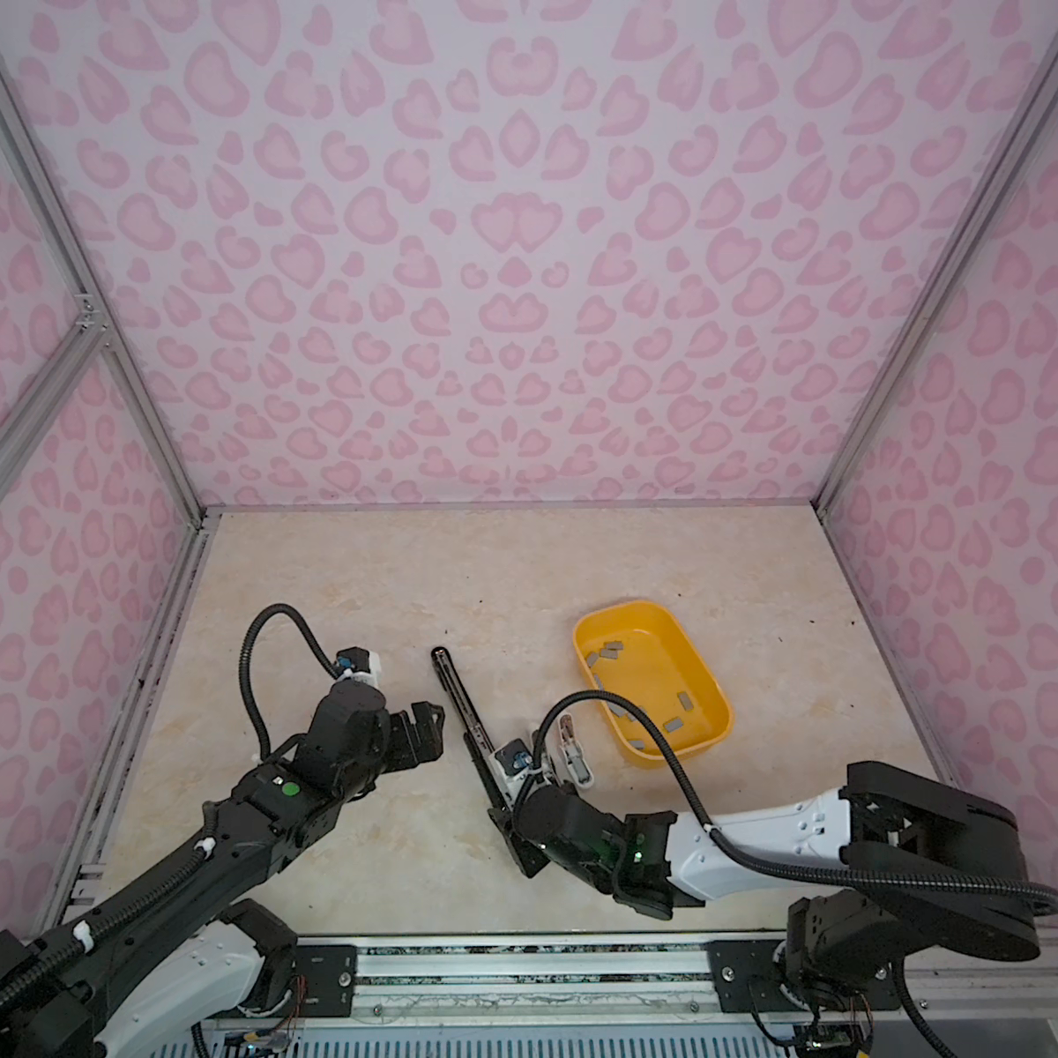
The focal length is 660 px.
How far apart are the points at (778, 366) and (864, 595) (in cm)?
43.5
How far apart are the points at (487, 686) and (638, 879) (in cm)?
42.4
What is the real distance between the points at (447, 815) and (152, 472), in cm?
76.7
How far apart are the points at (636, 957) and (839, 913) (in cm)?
27.1
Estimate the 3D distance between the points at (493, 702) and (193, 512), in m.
0.69
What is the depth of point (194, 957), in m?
0.58
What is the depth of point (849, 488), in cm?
121.0
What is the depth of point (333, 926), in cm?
79.9
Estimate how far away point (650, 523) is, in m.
1.21
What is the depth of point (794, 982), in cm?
67.5
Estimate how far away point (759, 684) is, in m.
1.00
